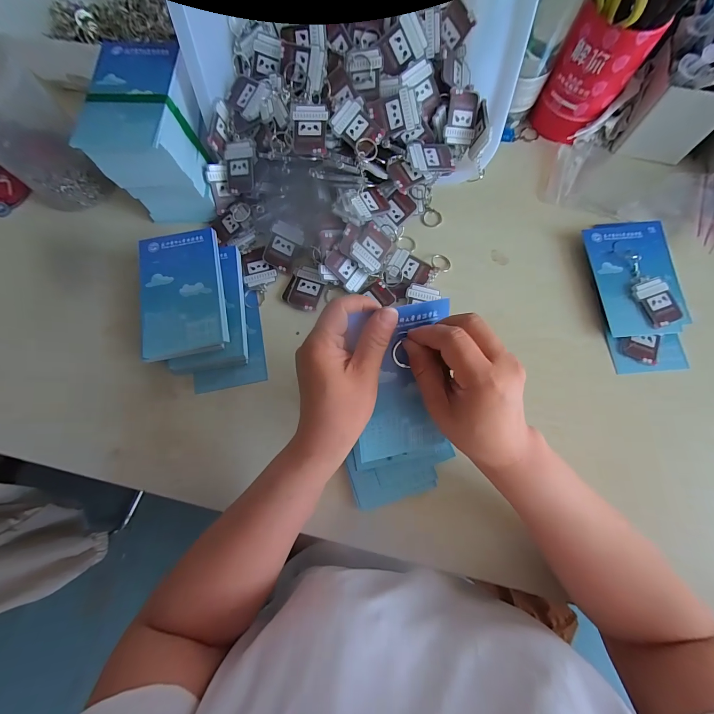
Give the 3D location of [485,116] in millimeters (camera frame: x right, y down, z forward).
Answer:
(149, -277, 370)

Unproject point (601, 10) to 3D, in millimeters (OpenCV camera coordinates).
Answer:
(255, -362, 335)

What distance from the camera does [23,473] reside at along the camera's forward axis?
0.611 m

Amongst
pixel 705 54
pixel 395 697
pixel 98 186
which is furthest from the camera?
pixel 98 186

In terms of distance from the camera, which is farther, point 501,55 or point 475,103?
point 475,103

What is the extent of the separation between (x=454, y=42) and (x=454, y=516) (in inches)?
20.16

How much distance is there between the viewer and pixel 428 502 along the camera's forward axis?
323 mm

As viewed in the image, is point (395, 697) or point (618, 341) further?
point (618, 341)

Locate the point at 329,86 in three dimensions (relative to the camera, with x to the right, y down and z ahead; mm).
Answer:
(-30, -296, 352)

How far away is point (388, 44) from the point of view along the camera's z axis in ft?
1.108

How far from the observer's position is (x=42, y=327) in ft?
0.919

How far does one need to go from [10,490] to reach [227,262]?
25.59 inches

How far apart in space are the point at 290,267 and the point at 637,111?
1.522 ft

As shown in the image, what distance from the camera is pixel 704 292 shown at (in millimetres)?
366

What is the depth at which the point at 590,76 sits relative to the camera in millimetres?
362

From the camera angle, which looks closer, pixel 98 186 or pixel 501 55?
pixel 501 55

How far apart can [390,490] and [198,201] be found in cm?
38.6

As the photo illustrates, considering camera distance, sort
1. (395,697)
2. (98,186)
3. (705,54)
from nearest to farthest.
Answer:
1. (395,697)
2. (705,54)
3. (98,186)

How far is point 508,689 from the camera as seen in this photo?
0.176 m

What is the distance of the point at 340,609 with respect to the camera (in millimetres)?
213

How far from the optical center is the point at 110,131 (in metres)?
0.306

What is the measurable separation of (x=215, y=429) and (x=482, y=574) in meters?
0.301

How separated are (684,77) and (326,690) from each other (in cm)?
61.3
